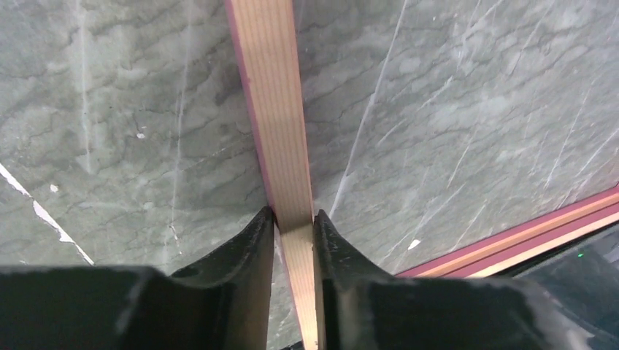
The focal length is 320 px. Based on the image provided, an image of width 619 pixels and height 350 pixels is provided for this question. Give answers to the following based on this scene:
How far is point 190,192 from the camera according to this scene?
0.433 feet

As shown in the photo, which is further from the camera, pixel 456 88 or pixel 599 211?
pixel 599 211

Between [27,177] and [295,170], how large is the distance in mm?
92

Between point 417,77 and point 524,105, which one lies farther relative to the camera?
point 524,105

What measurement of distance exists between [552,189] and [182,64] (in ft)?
0.924

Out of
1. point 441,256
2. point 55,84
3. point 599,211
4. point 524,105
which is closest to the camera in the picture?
point 55,84

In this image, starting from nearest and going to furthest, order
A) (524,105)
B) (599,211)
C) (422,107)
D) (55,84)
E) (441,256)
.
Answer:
(55,84), (422,107), (524,105), (441,256), (599,211)

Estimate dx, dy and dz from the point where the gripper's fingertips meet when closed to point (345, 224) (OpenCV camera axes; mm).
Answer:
(27, 10, 32)

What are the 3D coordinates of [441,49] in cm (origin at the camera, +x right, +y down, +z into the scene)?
(5.7, -5.5, 13.4)

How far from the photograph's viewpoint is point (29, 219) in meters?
0.115

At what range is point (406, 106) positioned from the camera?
0.146 m

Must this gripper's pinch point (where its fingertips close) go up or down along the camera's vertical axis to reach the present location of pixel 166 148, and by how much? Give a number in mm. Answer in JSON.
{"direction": "up", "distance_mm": 28}

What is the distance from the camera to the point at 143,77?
10.0 centimetres

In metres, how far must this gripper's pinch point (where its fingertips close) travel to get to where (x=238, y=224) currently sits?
0.029

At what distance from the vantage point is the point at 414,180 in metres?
0.180

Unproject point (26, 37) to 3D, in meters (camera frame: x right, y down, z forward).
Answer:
(-0.077, -0.038, 0.085)

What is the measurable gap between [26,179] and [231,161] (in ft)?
0.226

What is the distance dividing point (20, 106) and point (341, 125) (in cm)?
11.0

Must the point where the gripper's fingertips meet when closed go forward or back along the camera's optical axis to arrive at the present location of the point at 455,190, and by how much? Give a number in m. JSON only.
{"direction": "forward", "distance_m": 0.052}

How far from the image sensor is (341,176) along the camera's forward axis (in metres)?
0.157

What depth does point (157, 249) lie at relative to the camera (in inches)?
5.68

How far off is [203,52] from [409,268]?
8.36 inches

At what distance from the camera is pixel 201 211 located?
14.0cm

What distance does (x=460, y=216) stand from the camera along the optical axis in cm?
22.2

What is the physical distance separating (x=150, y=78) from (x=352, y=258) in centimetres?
8.5

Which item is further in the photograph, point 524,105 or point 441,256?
point 441,256

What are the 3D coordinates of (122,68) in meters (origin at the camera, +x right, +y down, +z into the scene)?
(-0.058, -0.034, 0.097)
